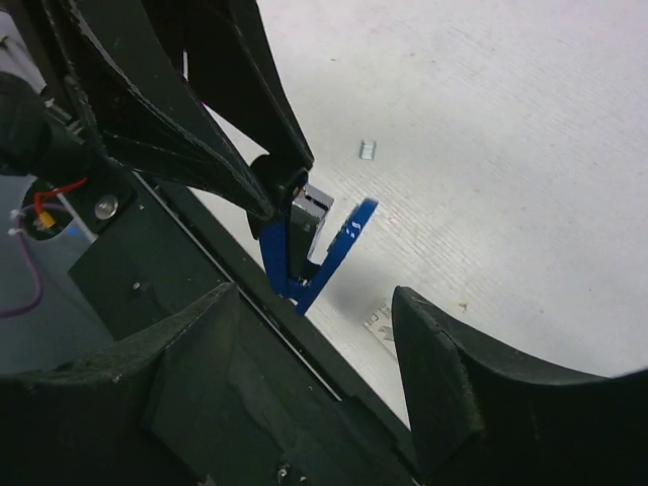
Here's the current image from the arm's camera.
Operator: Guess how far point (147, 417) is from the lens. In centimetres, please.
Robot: 7.1
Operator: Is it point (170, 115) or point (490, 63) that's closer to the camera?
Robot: point (170, 115)
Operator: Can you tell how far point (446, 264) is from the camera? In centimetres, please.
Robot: 35.4
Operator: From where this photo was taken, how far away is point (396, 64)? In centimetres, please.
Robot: 41.3
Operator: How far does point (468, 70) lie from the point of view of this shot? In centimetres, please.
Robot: 39.0
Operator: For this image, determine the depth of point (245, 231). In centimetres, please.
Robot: 41.4
